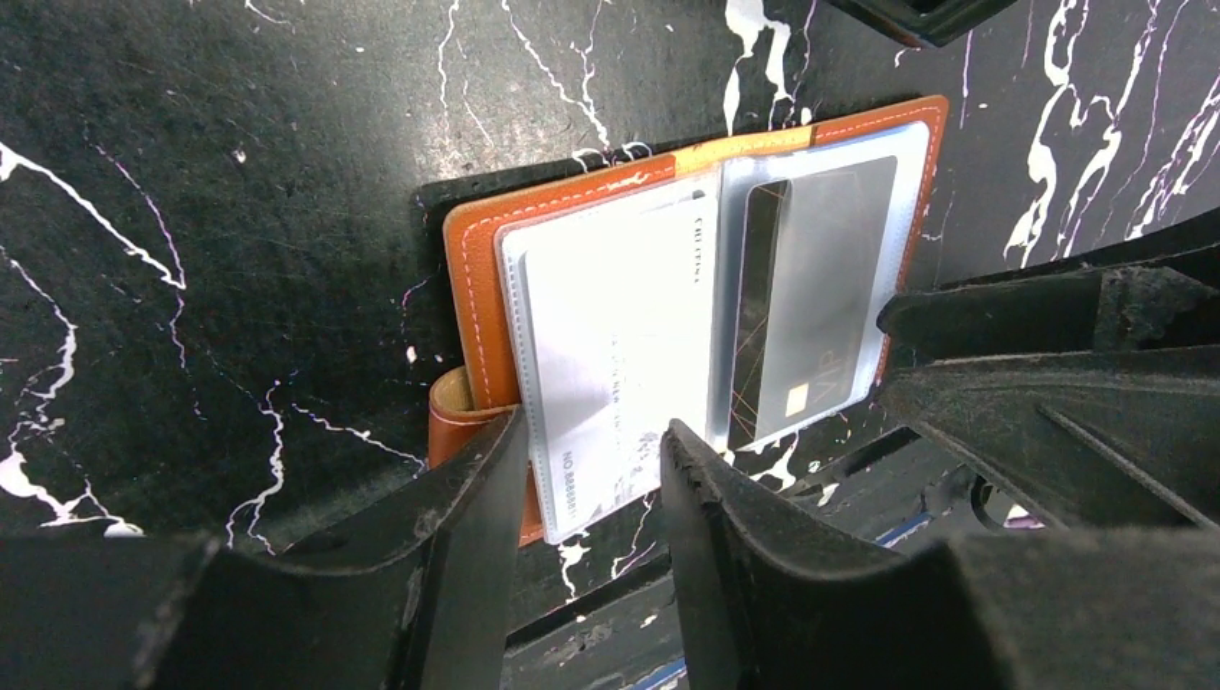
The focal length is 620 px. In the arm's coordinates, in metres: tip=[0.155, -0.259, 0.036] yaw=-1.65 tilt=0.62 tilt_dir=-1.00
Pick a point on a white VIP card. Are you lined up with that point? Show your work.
White VIP card: at (607, 301)
Spot straight below the gripper: (574, 409)
Offset right in the picture ≈ 0.010 m
Offset up in the picture ≈ 0.027 m
Picture right, in the arm's axes = (cos(yaw), sin(yaw)) = (cos(-1.65), sin(-1.65)) = (-0.079, -0.997)
Picture up, in the arm's axes = (-sin(yaw), cos(yaw)) = (0.997, -0.079)
Move = offset right · picture right + offset up · picture up = 0.010 · (-0.079, -0.997) + 0.027 · (0.997, -0.079) = (0.026, -0.012) m
Goal = tip + move = (0.155, -0.259) + (0.026, -0.012) = (0.181, -0.271) m
Length of the move = √(0.026² + (-0.012)²) = 0.029 m
Lined up (within 0.02 m)? 0.029 ≥ 0.02, so no
